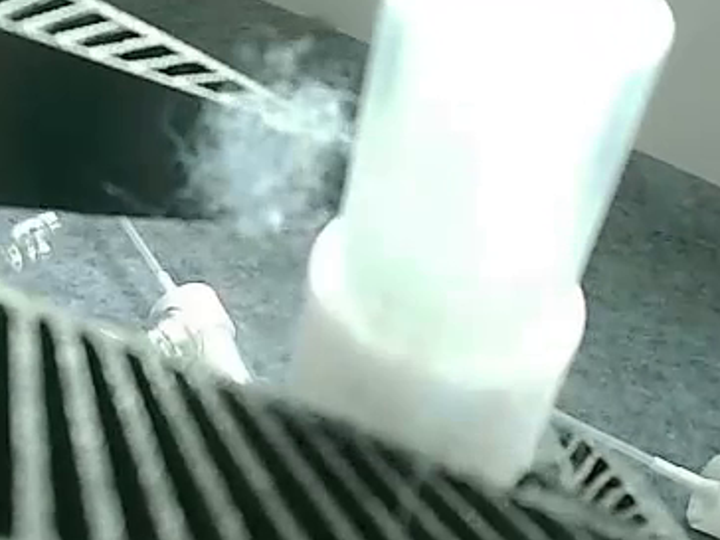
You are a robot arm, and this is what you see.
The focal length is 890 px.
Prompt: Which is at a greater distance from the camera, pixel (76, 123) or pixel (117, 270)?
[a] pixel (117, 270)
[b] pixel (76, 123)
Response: [a] pixel (117, 270)

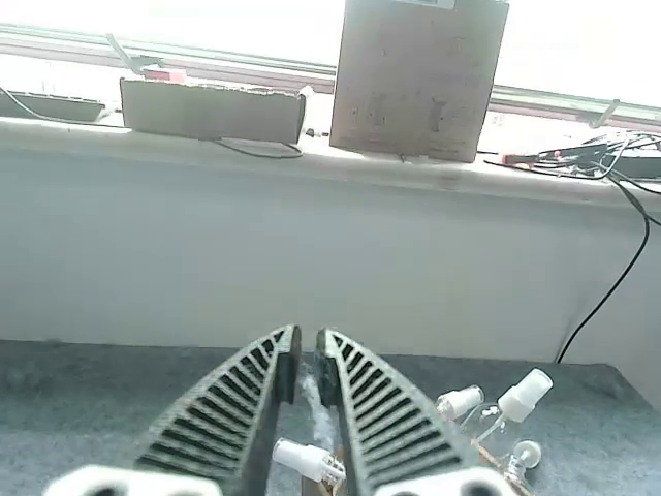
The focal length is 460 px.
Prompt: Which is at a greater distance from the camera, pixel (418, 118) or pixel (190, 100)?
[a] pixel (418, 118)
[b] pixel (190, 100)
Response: [a] pixel (418, 118)

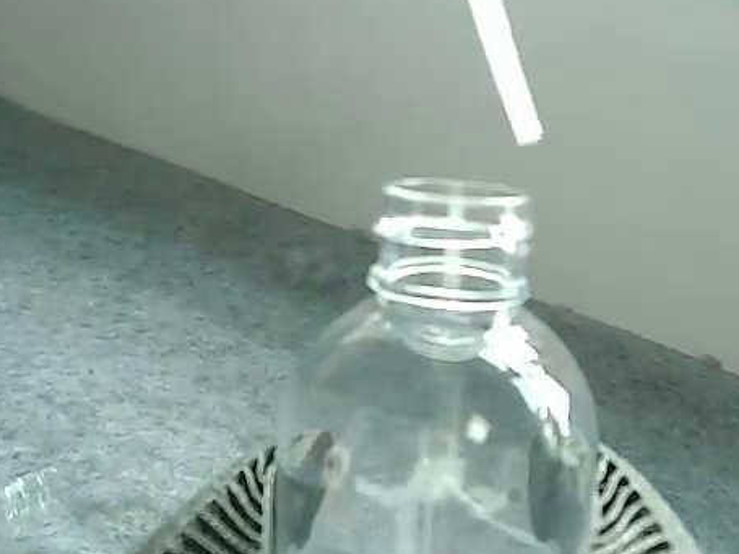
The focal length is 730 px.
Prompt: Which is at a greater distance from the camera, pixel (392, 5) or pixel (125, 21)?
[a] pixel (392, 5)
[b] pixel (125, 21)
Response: [b] pixel (125, 21)

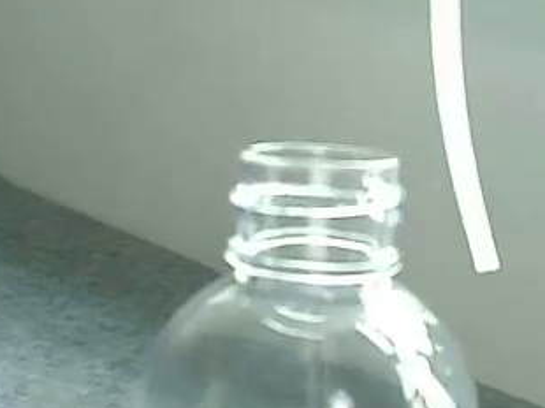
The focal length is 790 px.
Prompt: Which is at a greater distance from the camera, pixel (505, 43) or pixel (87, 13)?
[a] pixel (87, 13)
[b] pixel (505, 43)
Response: [a] pixel (87, 13)

